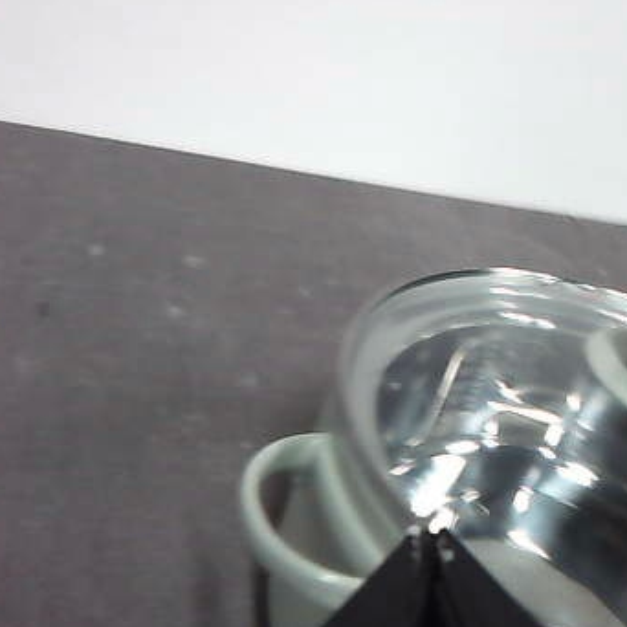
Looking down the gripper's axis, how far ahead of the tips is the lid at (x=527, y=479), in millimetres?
259 mm
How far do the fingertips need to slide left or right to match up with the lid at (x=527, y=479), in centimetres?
right: 5 cm
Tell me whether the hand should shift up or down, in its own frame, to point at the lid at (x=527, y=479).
down
